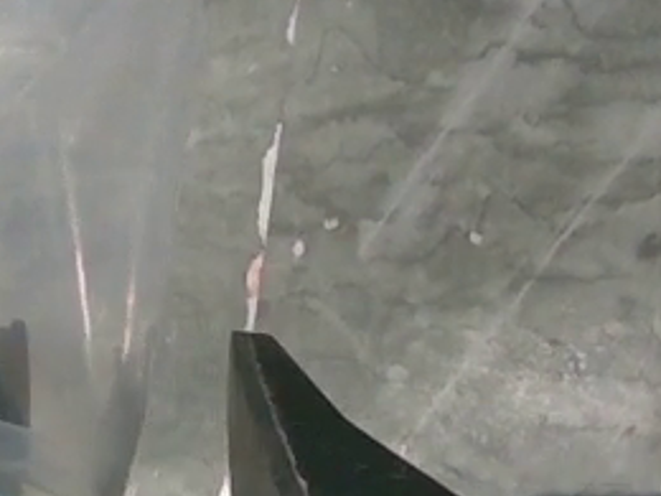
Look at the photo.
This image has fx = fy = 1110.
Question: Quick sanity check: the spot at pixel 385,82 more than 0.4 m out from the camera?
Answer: No

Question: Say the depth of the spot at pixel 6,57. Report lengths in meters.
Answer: 0.241 m

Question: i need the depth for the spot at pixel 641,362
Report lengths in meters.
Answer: 0.207 m

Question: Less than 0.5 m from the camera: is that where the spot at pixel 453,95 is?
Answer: Yes

